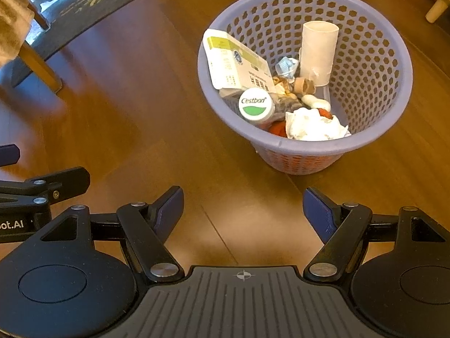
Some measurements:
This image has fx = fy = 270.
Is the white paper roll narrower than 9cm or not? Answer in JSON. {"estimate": true}
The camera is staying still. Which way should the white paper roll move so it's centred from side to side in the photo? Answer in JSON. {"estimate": "left"}
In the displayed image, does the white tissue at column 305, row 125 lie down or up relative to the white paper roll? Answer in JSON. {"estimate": "down"}
